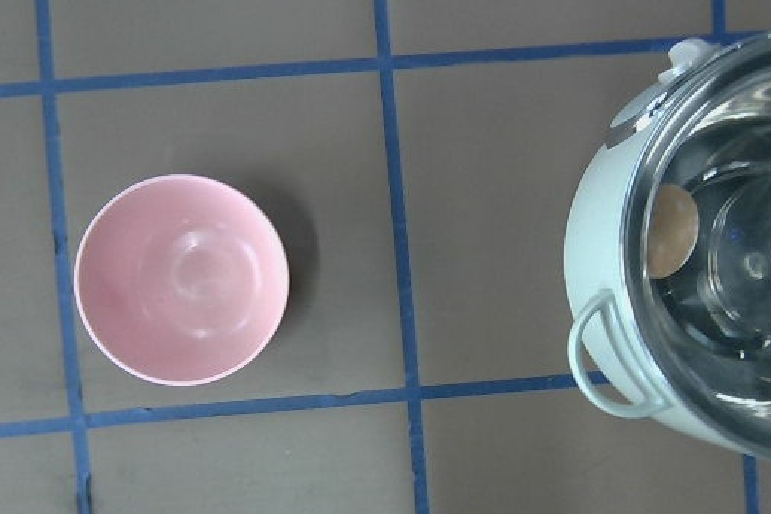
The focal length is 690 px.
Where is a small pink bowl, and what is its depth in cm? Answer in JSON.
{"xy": [180, 279], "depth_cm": 48.4}
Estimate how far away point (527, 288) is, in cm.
49.7
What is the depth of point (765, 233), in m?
0.463
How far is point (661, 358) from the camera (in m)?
0.368
